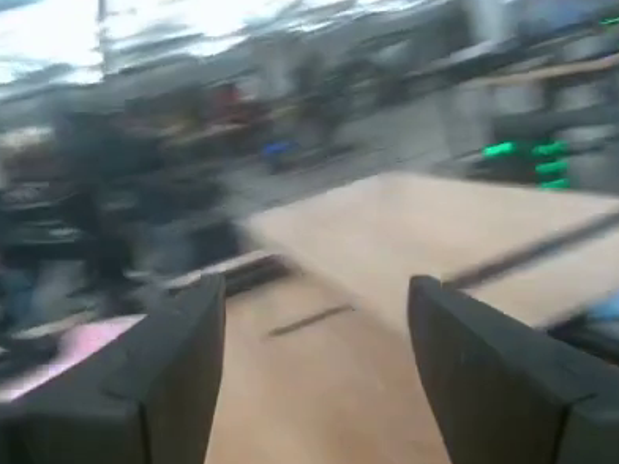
### Determine whether the point at [326, 13] or the point at [303, 412] is closer to the camera.
A) the point at [326, 13] B) the point at [303, 412]
B

### How far does the camera sit from the point at [427, 412]?
A) 0.3 feet B) 0.7 feet C) 0.2 feet D) 1.4 feet
D

### I want the one farther from the camera, the point at [305, 406] or the point at [247, 0].
A) the point at [305, 406] B) the point at [247, 0]
B

### From where this photo was taken, how far away is the point at [337, 106]?
A) 11.3 feet B) 7.2 feet
A

### How much distance lies between the point at [326, 13] and the point at [305, 406], point to point?
A) 5.6 feet B) 10.7 feet C) 3.0 feet
B

### Is the point at [490, 40] nearer than 5 feet to the camera or not?
A) Yes B) No
B

